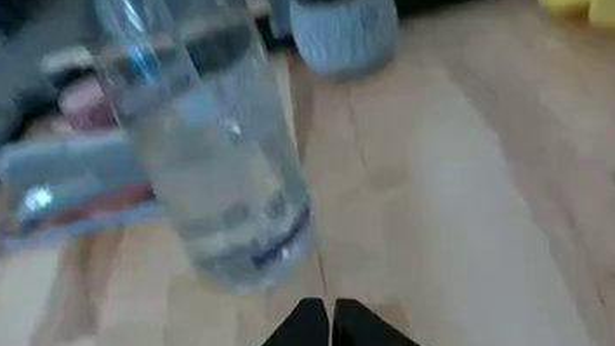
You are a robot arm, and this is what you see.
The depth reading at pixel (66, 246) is 42.2 cm.
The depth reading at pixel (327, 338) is 8.5 cm.
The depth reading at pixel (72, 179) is 44.5 cm.
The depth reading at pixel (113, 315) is 35.0 cm.
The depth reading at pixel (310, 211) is 34.8 cm.
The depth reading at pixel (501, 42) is 50.5 cm.
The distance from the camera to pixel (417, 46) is 53.8 cm.
